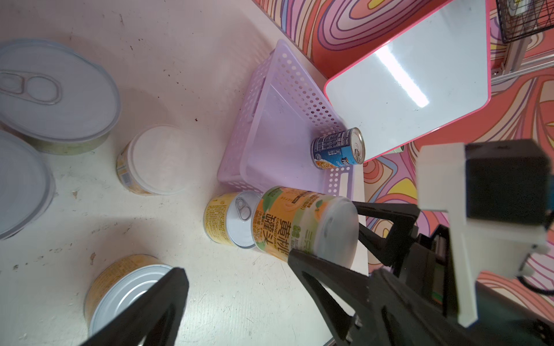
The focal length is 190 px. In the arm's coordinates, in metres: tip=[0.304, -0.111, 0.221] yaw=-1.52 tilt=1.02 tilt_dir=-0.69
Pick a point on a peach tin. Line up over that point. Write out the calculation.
Peach tin: pixel (286, 223)
Spot straight below the gripper: (150, 242)
Gap right in the picture ≈ 0.076 m
Gap up in the picture ≈ 0.021 m
Picture right, in the arm's axes = (cos(yaw), sin(yaw)) = (cos(-1.52), sin(-1.52)) = (0.051, -0.999)
Picture up, in the arm's axes = (-sin(yaw), cos(yaw)) = (0.999, 0.051)
Move = gap right · picture right + gap up · picture up = 0.076 · (0.051, -0.999) + 0.021 · (0.999, 0.051) = (0.025, -0.075) m
New position = tip + move = (0.304, -0.111) + (0.025, -0.075) = (0.329, -0.186) m
Distance to move = √(0.025² + (-0.075)²) = 0.079 m
Lined up already (within 0.02 m)? 0.079 ≥ 0.02, so no
